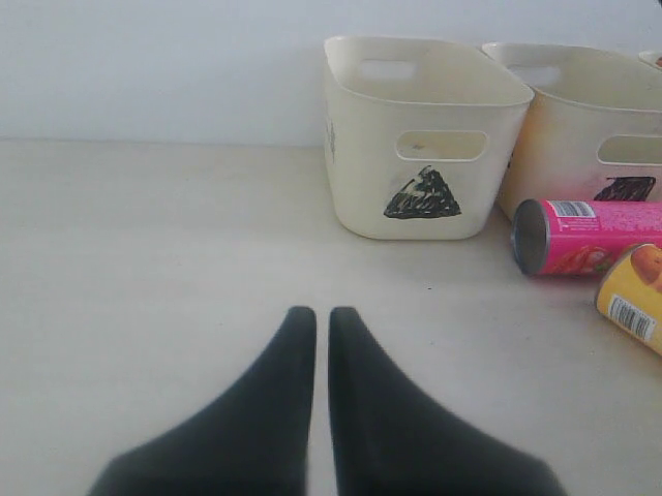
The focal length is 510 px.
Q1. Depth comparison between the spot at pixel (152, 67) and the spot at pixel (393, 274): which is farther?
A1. The spot at pixel (152, 67)

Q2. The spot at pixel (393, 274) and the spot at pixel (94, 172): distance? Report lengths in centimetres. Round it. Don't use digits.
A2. Thirty-seven centimetres

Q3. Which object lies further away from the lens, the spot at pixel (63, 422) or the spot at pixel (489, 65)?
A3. The spot at pixel (489, 65)

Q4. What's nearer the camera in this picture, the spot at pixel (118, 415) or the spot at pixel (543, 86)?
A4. The spot at pixel (118, 415)

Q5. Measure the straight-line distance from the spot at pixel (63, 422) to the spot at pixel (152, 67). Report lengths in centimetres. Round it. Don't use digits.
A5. Forty-three centimetres

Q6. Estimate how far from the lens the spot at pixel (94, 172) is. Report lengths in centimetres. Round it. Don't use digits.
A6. Fifty-nine centimetres

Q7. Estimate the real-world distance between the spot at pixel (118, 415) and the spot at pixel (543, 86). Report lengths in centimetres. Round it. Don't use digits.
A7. Sixty centimetres

